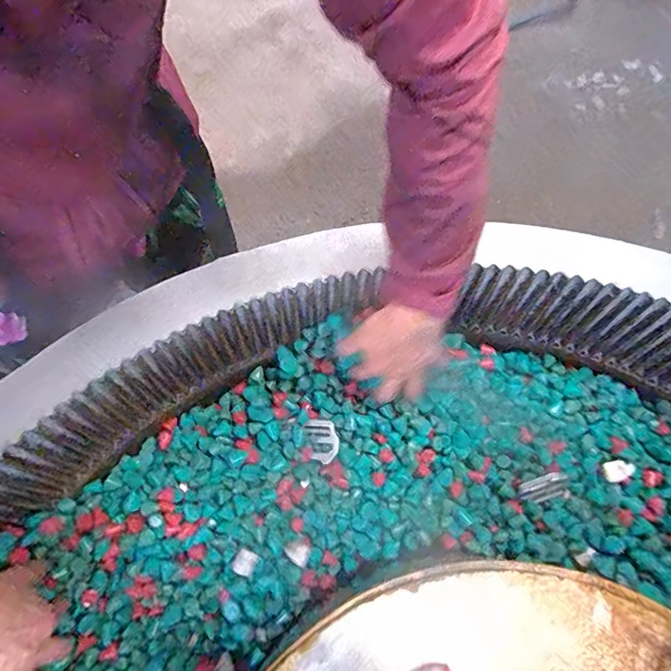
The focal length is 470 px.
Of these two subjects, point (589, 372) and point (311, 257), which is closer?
point (311, 257)

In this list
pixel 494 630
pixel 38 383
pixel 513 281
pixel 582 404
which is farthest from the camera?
pixel 582 404

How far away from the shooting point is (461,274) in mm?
374

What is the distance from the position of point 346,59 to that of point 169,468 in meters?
1.817

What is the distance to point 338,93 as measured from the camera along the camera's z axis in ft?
5.921

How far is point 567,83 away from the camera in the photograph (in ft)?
6.115

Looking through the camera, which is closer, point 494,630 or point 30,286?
point 494,630

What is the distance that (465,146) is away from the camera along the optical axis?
308 mm

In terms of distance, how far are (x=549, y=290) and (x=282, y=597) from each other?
437 mm

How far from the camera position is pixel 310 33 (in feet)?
6.148

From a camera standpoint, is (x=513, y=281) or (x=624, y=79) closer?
(x=513, y=281)

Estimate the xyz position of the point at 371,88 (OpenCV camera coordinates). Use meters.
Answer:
(0.136, -0.941, 1.792)

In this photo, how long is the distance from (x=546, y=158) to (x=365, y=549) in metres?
1.823

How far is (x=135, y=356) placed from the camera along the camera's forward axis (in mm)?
423

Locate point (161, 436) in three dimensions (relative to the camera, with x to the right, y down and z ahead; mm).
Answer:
(-195, 113, 527)

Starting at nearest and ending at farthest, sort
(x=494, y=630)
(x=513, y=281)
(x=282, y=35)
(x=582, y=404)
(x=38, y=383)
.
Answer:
1. (x=494, y=630)
2. (x=38, y=383)
3. (x=513, y=281)
4. (x=582, y=404)
5. (x=282, y=35)

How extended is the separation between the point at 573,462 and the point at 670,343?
6.41 inches

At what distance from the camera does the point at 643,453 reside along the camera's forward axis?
0.520m

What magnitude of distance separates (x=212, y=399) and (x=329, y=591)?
0.838 ft

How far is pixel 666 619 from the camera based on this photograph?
0.319 meters

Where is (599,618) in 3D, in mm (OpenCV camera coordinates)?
(180, 193, 321)

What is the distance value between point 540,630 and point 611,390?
332 mm

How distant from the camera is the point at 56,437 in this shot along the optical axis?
16.63 inches
